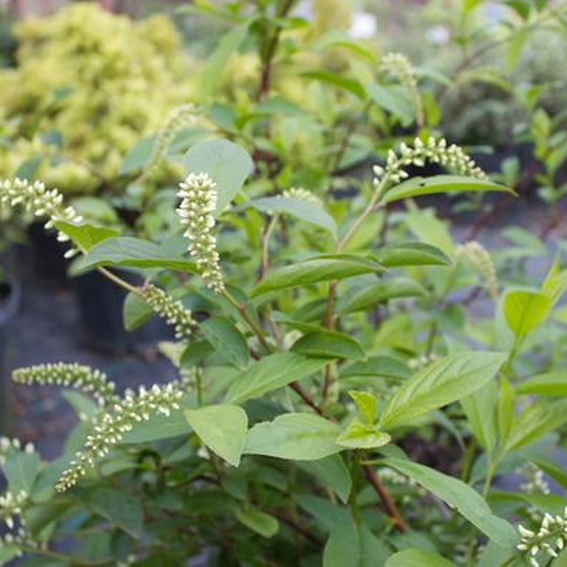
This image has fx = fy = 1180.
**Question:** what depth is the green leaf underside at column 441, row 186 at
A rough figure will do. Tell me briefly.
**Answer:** 0.65 m from the camera.

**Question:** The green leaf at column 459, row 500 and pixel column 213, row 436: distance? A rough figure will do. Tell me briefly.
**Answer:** About 0.13 m.

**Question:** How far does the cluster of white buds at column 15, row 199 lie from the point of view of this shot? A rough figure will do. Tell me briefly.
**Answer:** Maybe 0.64 m.

